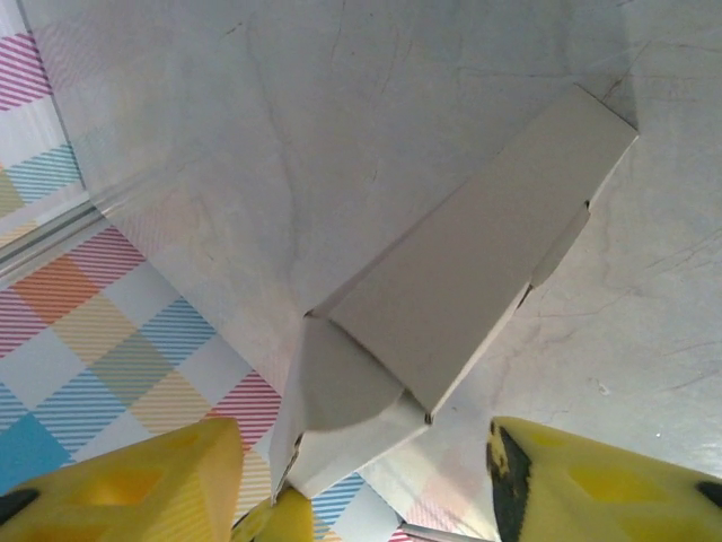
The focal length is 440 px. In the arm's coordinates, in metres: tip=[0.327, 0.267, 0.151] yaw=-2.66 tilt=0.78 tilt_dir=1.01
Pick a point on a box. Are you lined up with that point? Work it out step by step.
Box: pixel (474, 271)
Going straight down, the gripper lands at: (374, 426)
Gap right in the picture ≈ -0.001 m
Gap up in the picture ≈ 0.016 m
Picture right, in the arm's axes = (cos(yaw), sin(yaw)) = (cos(-2.66), sin(-2.66)) = (-0.886, -0.463)
Picture up, in the arm's axes = (-sin(yaw), cos(yaw)) = (0.463, -0.886)
Move = gap right × picture right + gap up × picture up = -0.001 × (-0.886, -0.463) + 0.016 × (0.463, -0.886) = (0.008, -0.014) m
Target = tip + move = (0.327, 0.267) + (0.008, -0.014) = (0.335, 0.253) m
Length of the move = √(0.008² + (-0.014)²) = 0.016 m
Lined up (within 0.02 m)? 0.016 < 0.02, so yes
